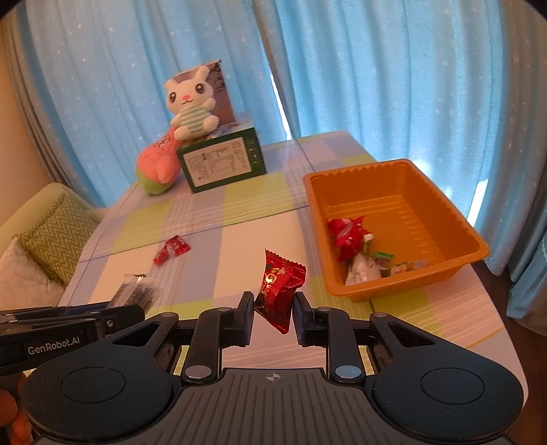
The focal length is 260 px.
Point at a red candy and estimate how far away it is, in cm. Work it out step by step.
Location: (283, 275)
Opposite edges: (267, 320), (287, 260)
Size in the image = √((287 - 267)² + (320 - 260)²) = 63 px
Physical size ≈ 3.6 cm
Distance = focal length × physical size / size in the image = 260 × 3.6 / 63 = 14.9 cm
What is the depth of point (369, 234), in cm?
35.2
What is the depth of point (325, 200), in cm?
46.8
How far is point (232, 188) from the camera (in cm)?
61.3
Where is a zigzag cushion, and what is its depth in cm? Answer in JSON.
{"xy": [55, 241], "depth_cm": 93.5}
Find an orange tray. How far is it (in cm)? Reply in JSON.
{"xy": [413, 221], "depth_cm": 39.4}
